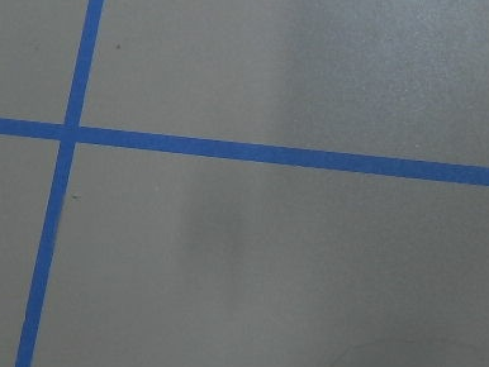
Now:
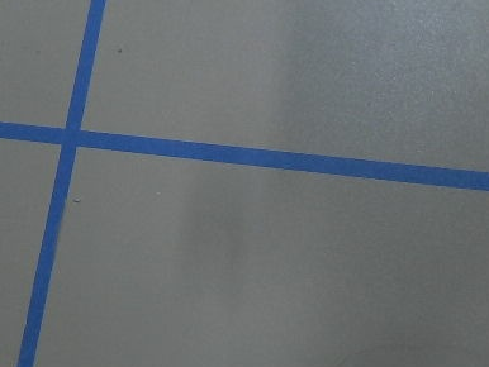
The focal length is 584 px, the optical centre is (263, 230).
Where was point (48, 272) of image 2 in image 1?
[47, 268]
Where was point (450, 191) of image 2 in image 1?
[448, 186]
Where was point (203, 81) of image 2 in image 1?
[201, 77]
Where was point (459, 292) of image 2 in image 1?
[457, 287]
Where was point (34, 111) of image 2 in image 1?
[33, 107]
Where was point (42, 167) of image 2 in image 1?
[41, 163]
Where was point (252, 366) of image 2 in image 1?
[251, 360]
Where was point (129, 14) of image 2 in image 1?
[128, 10]
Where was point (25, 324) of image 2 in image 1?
[24, 319]
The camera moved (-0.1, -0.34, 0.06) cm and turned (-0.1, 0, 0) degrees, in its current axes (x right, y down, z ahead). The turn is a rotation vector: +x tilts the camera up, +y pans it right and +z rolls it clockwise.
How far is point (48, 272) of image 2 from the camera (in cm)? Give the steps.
Match in image 1: (47, 268)
Lens distortion: small
Corrected for the turn = (47, 268) rotated by (0.1, 0, 0) degrees = (47, 267)
Shift in y = 267 − 272 = -5 px, too small to triangulate
Depth ≈ 34.7 cm
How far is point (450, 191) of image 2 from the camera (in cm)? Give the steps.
Match in image 1: (448, 186)
Lens distortion: small
Corrected for the turn = (448, 186) rotated by (0.1, 0, 0) degrees = (448, 185)
Shift in y = 185 − 191 = -6 px, too small to triangulate
Depth ≈ 31.7 cm
